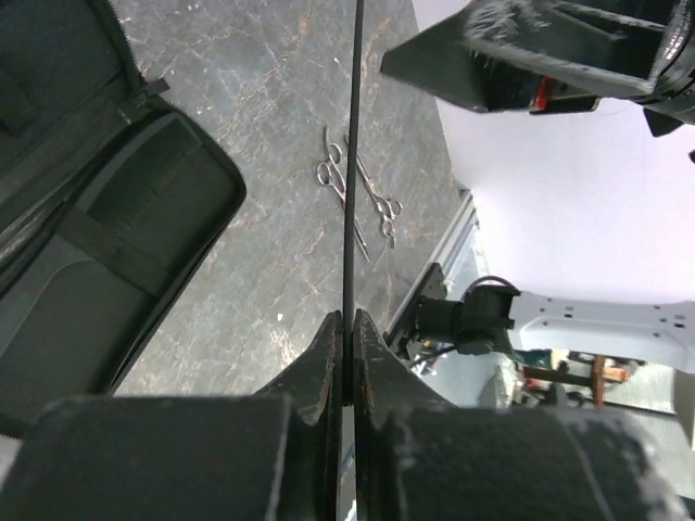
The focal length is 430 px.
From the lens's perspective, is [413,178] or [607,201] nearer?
[413,178]

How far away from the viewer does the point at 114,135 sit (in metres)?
0.269

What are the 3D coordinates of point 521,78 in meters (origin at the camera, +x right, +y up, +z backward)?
(0.099, 0.108, -0.249)

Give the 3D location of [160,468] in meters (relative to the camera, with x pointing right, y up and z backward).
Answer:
(-0.014, -0.015, -0.030)

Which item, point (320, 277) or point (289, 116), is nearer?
point (289, 116)

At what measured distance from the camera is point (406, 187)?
0.614 metres

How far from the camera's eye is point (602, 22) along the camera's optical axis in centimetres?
17.1

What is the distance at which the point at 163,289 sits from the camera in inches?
11.62

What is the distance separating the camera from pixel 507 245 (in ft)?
2.847

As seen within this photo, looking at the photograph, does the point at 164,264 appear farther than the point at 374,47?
No

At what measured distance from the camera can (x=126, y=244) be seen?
0.905ft

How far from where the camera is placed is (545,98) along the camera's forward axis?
240mm

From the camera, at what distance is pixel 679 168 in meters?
0.623

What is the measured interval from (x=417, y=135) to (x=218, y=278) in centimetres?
40.6

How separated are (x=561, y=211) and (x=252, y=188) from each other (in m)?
0.599

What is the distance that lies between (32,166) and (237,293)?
0.576ft

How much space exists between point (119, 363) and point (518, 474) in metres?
0.292
